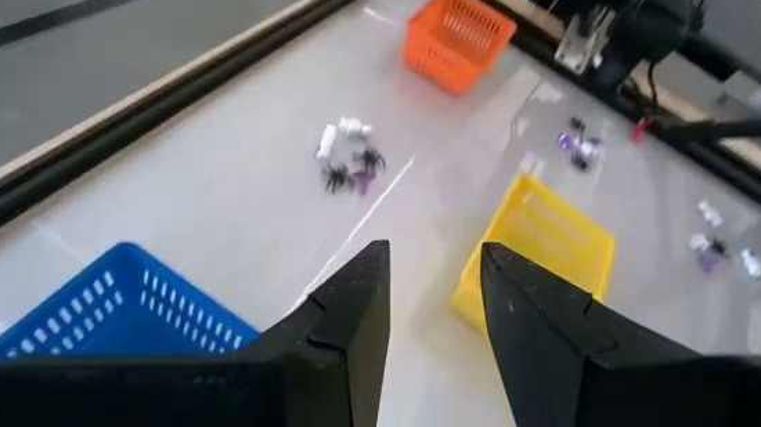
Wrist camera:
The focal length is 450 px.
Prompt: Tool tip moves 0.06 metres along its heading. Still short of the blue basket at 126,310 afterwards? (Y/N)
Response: Y

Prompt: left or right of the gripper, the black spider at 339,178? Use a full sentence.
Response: With the gripper as reference, the black spider at 339,178 sits to the left.

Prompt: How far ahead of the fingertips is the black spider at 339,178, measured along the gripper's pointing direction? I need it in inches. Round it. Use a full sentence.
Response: The along-axis distance from the fingertips to the black spider at 339,178 works out to 12 inches.

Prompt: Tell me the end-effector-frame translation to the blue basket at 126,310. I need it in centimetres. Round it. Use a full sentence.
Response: The TCP reaches the blue basket at 126,310 after a tool-frame translation of 19 centimetres to the left, 12 centimetres down and 15 centimetres forward.

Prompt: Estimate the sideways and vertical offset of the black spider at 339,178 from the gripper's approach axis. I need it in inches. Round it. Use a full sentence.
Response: To line the gripper up with the black spider at 339,178 in its own frame, it should move 3 inches to the left and 3 inches down.

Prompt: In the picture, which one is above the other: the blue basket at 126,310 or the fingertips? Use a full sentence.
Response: The fingertips appear above the blue basket at 126,310 in the picture.

